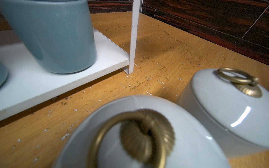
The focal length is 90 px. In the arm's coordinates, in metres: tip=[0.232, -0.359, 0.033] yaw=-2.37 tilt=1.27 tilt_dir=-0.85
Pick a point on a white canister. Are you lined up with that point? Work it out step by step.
White canister: pixel (218, 109)
Where the gripper would land if lowered straight down: (134, 146)
Error right in the image ≈ 0.052 m
Error up in the image ≈ 0.004 m
Image right, in the arm's axes = (cos(yaw), sin(yaw)) = (cos(-2.37), sin(-2.37)) = (-0.717, -0.697)
Image up, in the arm's axes = (-sin(yaw), cos(yaw)) = (0.697, -0.717)
Move = error right × image right + error up × image up = 0.052 × (-0.717, -0.697) + 0.004 × (0.697, -0.717) = (-0.034, -0.039) m
Goal = tip + move = (0.232, -0.359) + (-0.034, -0.039) = (0.198, -0.398) m
Distance to move = √((-0.034)² + (-0.039)²) = 0.052 m
Lined up (within 0.02 m)? 0.052 ≥ 0.02, so no
